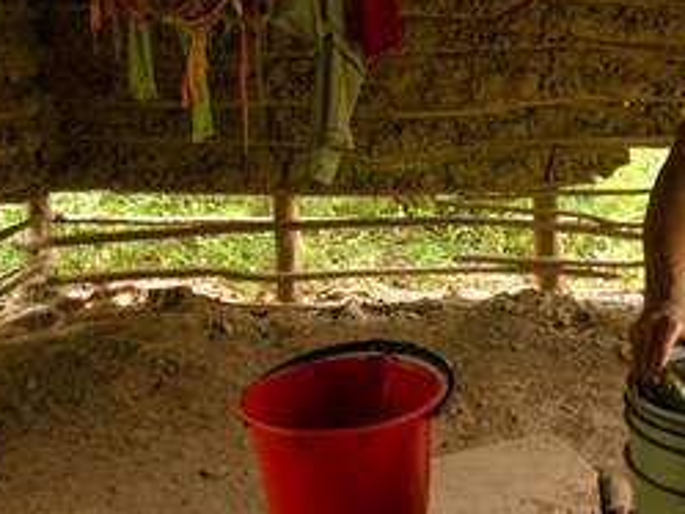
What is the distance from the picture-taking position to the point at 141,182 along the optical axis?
17.6 ft

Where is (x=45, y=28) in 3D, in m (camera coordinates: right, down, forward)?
(-1.32, -1.03, 5.30)

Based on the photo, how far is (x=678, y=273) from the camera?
1750 millimetres

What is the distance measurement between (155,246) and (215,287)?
170 centimetres

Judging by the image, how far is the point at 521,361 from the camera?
15.7 feet

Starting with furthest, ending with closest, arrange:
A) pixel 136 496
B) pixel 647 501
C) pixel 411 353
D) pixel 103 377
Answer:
1. pixel 103 377
2. pixel 136 496
3. pixel 411 353
4. pixel 647 501

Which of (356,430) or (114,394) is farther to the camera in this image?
(114,394)

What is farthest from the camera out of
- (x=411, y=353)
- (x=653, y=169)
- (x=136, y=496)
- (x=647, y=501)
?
(x=653, y=169)

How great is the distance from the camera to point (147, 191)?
541 centimetres

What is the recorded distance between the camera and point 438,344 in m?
4.92

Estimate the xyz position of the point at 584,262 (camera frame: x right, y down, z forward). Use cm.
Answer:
(118, 3, 544)

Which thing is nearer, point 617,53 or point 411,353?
point 411,353

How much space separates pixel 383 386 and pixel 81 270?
490 centimetres

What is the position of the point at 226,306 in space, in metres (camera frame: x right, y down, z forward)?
(-0.53, 0.23, 5.48)

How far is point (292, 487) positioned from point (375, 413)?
0.28 metres

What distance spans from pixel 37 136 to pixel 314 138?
1.40 meters

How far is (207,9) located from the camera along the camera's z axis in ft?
7.65

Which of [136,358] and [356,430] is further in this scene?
[136,358]

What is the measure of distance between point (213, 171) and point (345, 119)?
2.95 feet

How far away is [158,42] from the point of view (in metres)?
5.09

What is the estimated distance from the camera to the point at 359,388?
1.77 metres

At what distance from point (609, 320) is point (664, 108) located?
98cm

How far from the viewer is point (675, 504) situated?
1.33 meters
